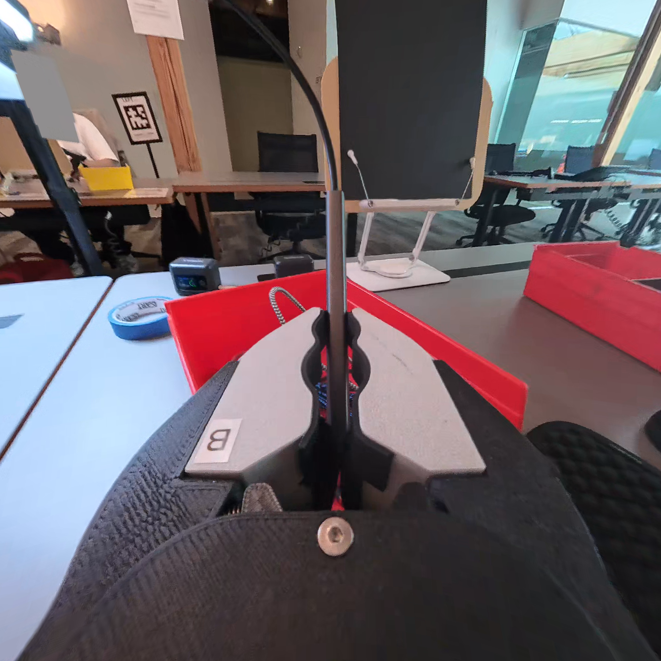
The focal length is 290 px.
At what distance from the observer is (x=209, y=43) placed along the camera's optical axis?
5026 mm

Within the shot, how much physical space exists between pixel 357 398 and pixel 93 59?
7213 mm

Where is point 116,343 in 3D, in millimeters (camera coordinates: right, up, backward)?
(-304, -19, -429)

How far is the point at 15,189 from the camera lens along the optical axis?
1400 mm

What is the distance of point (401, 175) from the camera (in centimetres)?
55.4

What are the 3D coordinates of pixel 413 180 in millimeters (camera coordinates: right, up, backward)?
(158, 285, -563)

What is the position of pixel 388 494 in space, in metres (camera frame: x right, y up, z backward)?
(0.014, -0.040, -0.072)

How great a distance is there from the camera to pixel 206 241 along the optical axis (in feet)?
6.427

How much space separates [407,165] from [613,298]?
0.403m

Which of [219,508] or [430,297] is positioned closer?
[219,508]

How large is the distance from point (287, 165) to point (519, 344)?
7.686 feet

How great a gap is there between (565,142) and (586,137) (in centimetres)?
27.3

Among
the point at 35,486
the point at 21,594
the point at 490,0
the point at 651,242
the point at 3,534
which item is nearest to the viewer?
the point at 21,594

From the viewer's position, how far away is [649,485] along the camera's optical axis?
240 millimetres

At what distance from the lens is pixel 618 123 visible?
11.293ft

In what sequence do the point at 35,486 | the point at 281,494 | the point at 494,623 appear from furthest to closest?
1. the point at 35,486
2. the point at 281,494
3. the point at 494,623

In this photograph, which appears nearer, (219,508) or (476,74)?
(219,508)

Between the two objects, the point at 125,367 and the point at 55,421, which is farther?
the point at 125,367

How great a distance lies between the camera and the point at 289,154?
2282mm

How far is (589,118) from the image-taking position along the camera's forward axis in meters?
4.426

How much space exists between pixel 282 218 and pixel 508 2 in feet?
17.246

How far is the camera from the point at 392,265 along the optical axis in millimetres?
712

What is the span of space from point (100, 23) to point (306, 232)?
19.058 feet
